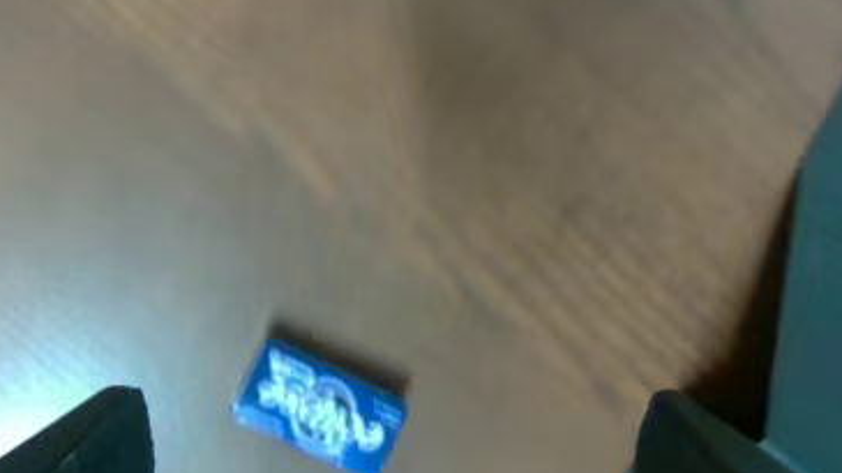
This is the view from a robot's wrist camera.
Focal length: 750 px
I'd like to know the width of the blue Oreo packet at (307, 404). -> Looks like 1.6 in.
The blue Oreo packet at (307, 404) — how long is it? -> It comes to about 3.0 in.
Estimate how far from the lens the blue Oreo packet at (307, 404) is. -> 13.7 in.
